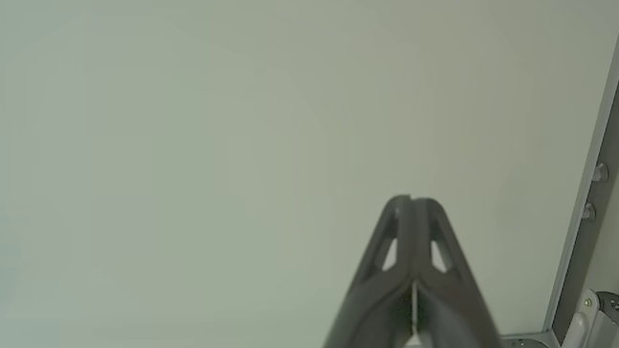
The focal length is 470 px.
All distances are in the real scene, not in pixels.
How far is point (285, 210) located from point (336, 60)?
27.5 cm

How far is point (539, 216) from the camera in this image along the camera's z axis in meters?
0.797

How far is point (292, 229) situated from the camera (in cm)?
83.9

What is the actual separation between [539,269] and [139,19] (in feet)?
2.624

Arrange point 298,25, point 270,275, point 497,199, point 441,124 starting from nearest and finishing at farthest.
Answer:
point 298,25, point 441,124, point 497,199, point 270,275

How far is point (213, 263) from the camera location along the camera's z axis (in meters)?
0.879

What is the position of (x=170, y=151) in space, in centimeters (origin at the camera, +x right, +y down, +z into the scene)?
(-20.7, -3.5, 77.0)

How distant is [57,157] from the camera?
781mm

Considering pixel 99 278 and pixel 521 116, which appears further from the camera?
pixel 99 278

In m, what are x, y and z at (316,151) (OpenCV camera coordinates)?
(0.013, -0.036, 0.762)

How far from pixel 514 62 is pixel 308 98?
31.4cm

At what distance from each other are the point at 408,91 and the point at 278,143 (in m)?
0.219

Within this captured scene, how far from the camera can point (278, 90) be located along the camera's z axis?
0.715 meters

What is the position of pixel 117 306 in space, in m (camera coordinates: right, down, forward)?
(-0.347, 0.244, 0.940)

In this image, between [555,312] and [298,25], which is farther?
[555,312]

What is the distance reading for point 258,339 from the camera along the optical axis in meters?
0.978

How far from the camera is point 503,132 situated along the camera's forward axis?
71.7 centimetres

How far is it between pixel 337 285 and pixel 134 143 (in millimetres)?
423

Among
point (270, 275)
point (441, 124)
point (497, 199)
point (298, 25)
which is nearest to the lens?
point (298, 25)

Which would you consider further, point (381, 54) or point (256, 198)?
point (256, 198)

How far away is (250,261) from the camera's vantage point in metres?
0.875

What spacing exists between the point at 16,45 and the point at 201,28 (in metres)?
0.243

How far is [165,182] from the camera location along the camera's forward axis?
796 millimetres
